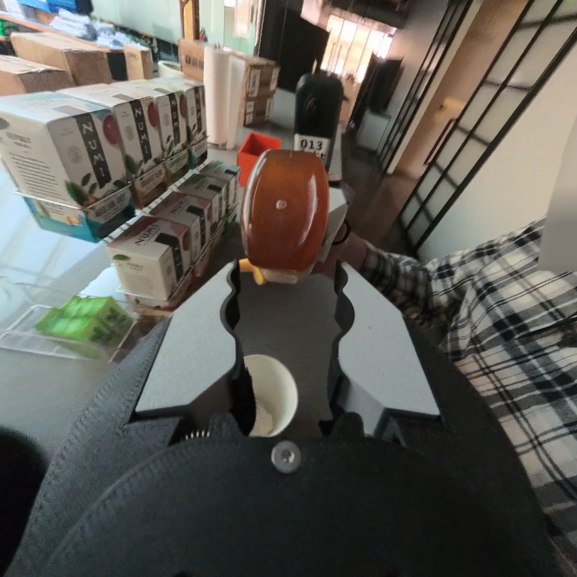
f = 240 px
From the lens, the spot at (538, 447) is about 18.2 centimetres away.
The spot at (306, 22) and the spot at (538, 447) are 571.1 centimetres apart.
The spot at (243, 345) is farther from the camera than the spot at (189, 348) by 34.2 centimetres.
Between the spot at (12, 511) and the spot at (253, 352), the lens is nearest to the spot at (12, 511).
